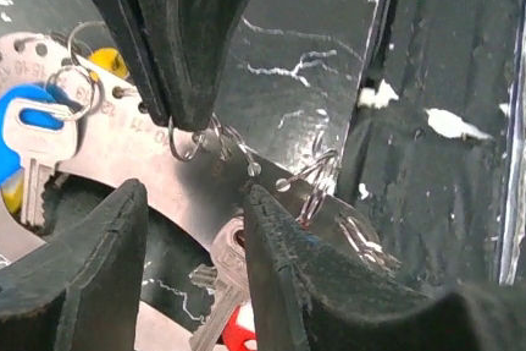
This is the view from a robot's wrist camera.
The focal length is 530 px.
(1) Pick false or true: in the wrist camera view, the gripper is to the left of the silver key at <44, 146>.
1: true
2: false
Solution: 2
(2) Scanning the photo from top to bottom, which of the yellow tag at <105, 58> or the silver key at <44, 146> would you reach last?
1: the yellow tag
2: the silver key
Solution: 2
